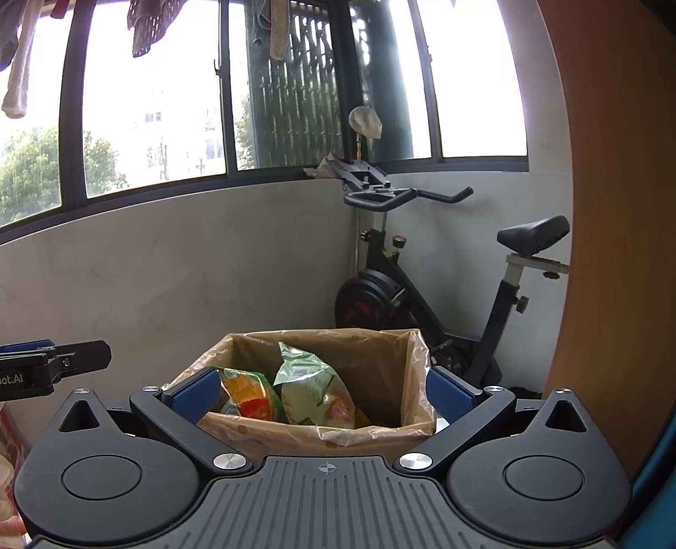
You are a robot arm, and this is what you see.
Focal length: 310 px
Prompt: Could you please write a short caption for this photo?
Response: A robot gripper faces an open, lined box in a room with wide windows.

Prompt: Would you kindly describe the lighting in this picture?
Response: Bright daylight, with overexposed windows.

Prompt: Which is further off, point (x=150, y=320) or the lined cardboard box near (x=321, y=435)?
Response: Point (x=150, y=320), by depth.

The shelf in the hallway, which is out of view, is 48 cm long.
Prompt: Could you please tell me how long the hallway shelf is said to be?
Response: 48 cm

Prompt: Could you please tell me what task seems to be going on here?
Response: The gripper seems to be picking up or placing packages in a container.

